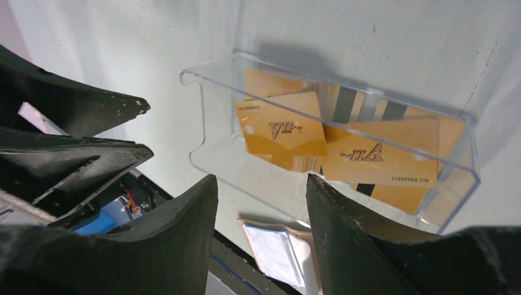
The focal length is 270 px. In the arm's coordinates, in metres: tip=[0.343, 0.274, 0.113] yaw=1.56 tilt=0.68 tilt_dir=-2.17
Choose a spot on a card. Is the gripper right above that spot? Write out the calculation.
Card: at (281, 131)
Going straight down, the gripper lands at: (318, 127)
Error right in the image ~ -0.033 m
Error up in the image ~ -0.013 m
Image right, in the arm's axes = (cos(yaw), sin(yaw)) = (cos(1.56), sin(1.56)) = (0.011, 1.000)
Image up, in the arm's axes = (-sin(yaw), cos(yaw)) = (-1.000, 0.011)
Move = error right * image right + error up * image up = -0.033 * (0.011, 1.000) + (-0.013) * (-1.000, 0.011) = (0.013, -0.033) m
New position = tip + move = (0.343, 0.274) + (0.013, -0.033) = (0.356, 0.241) m
Length of the move = sqrt(0.013**2 + (-0.033)**2) = 0.035 m
Lined up (within 0.02 m)? 0.035 >= 0.02, so no
